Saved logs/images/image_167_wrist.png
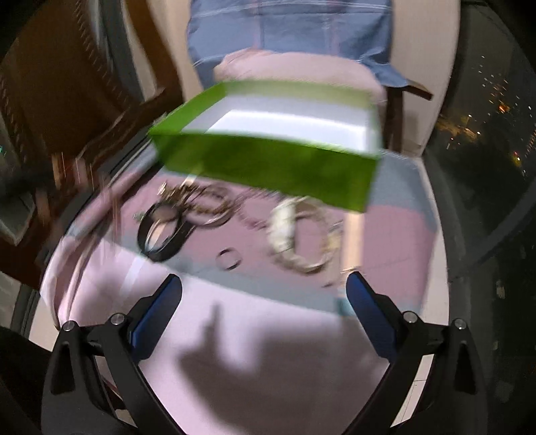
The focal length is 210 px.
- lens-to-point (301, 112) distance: 0.332 m.
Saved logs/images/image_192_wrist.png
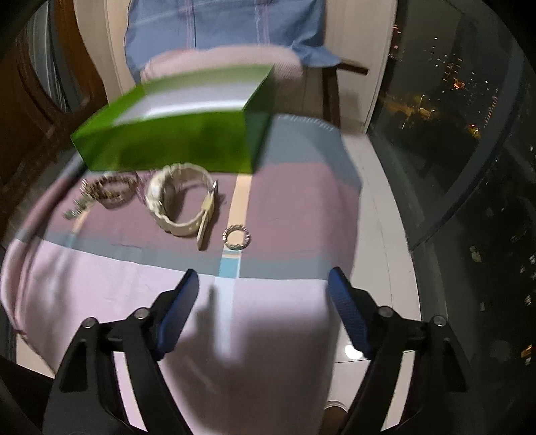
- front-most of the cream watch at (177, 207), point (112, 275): Point (112, 275).
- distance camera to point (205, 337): 0.121 m.
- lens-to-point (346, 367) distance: 0.405 m.
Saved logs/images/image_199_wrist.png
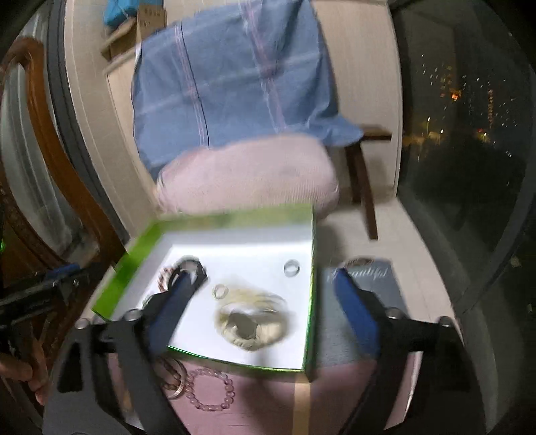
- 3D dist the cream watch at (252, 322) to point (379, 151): 1.008 m.
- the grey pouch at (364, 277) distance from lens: 0.232 m.
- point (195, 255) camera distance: 0.339 m.
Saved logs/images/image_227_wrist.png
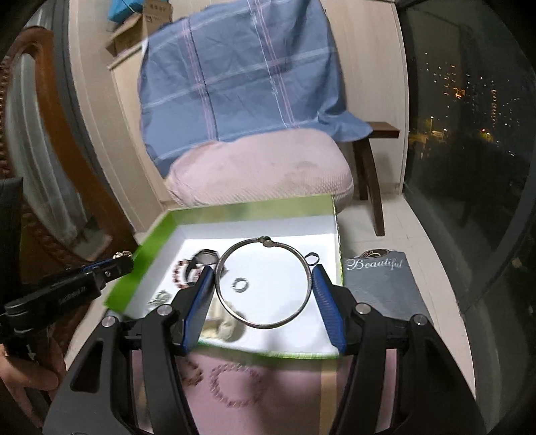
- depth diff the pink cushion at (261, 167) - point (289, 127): -0.418 m.
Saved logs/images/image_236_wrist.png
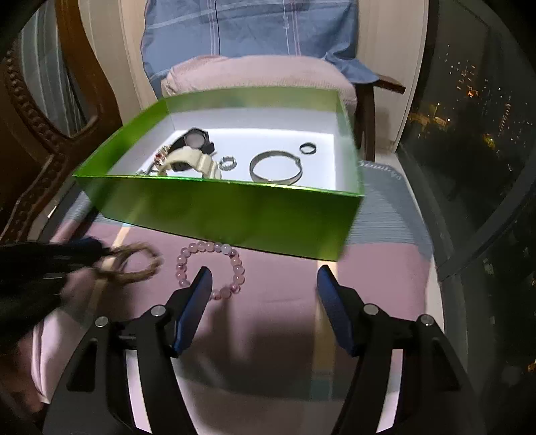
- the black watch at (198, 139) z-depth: 0.261 m.
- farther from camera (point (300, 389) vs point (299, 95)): Point (299, 95).
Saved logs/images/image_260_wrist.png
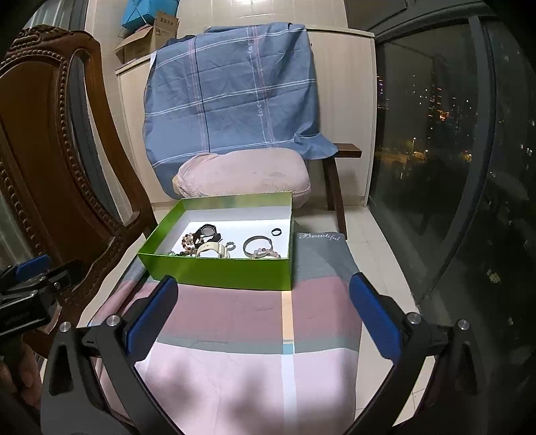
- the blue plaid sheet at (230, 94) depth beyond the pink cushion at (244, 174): 0.365 m.
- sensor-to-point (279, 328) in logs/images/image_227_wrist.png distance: 0.206 m.
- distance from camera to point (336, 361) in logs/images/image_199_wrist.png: 0.158 m.
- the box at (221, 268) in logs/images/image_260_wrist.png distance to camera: 0.301 m.
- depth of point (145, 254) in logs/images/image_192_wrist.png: 0.159 m.
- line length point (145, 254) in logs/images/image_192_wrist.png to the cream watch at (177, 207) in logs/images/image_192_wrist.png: 0.056 m.
